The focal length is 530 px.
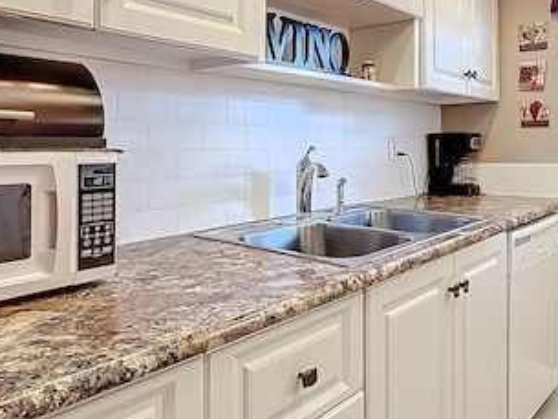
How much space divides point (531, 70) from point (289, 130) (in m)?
1.41

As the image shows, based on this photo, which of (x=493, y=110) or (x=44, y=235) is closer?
(x=44, y=235)

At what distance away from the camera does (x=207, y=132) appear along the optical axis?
1.69 m

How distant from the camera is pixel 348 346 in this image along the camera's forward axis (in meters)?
1.16

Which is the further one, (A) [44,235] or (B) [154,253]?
(B) [154,253]

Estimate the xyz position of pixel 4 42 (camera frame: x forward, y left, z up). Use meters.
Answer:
(1.24, 0.62, 0.39)

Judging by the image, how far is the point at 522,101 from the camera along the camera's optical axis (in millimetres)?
2560

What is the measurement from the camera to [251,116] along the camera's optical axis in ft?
5.95

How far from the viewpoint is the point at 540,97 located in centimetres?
250

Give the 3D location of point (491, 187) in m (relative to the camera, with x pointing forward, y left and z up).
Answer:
(2.71, -1.13, 0.12)

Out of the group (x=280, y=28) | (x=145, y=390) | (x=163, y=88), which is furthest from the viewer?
(x=280, y=28)

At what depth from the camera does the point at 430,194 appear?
266cm

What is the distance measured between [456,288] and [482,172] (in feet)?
4.59

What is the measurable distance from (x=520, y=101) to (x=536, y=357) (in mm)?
1241

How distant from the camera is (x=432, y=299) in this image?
1.43m

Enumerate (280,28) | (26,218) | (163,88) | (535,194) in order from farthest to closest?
1. (535,194)
2. (280,28)
3. (163,88)
4. (26,218)

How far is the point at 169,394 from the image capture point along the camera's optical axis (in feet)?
2.70

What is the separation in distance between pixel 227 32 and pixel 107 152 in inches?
18.4

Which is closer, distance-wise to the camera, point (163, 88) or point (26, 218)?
point (26, 218)

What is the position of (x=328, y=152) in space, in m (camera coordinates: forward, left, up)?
(2.12, -0.21, 0.24)

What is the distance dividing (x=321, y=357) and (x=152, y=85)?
91 centimetres

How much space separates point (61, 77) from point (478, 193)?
6.98 ft

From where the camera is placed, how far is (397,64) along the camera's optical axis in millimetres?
2041
